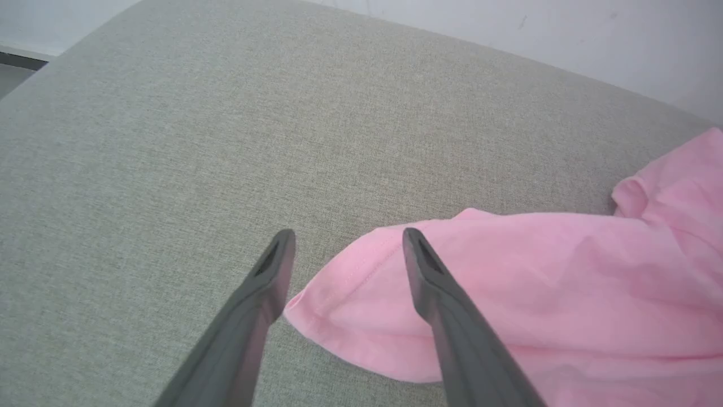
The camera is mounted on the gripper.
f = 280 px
Depth to pixel column 355, row 220, please. Answer: ~7.2 in
Looking at this photo, is pixel column 425, row 98 farther from the camera than pixel column 519, row 36? Answer: Nope
From this vantage point, how far off is pixel column 492, row 297? Answer: ~5.6 in
Would you say pixel column 409, row 210 sits under 20 in away from the camera? Answer: Yep
How far does pixel column 230, row 82 lie from the point of view of this shot? Answer: ~9.4 in
How far from the camera would you say pixel column 654, row 381 is? Answer: ~5.5 in
How far off is pixel column 519, row 36 from pixel column 654, row 381? Answer: ~21.0 in
